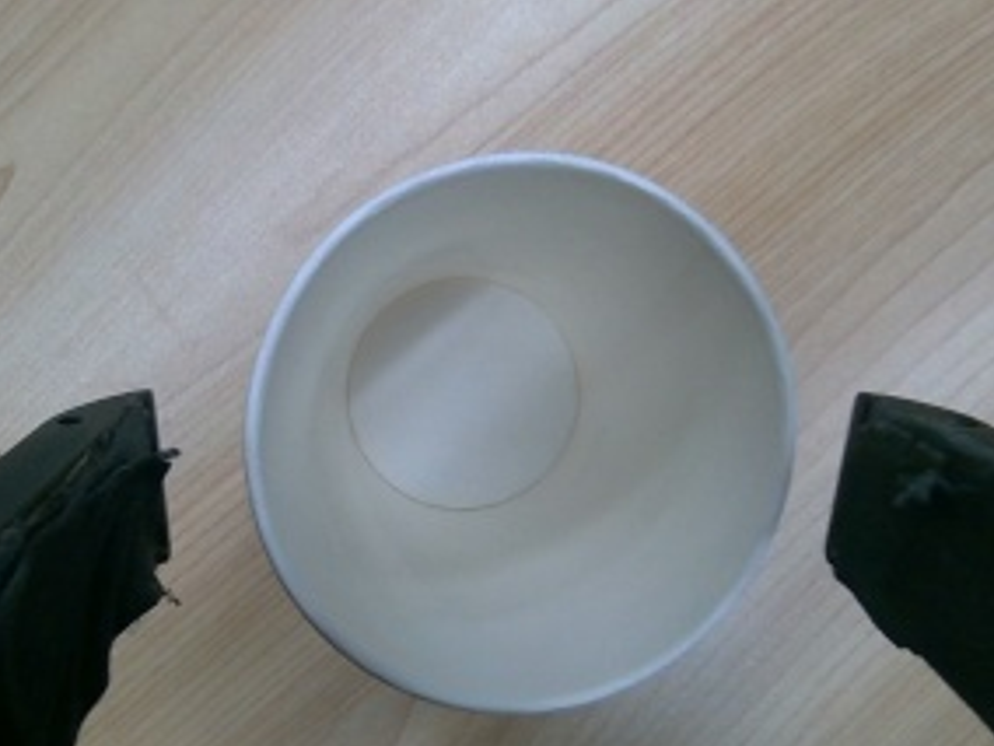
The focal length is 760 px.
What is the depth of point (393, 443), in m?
0.179
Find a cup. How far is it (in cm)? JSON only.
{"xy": [519, 422], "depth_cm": 18.0}
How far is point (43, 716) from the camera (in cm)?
6.9
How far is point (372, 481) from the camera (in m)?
0.176
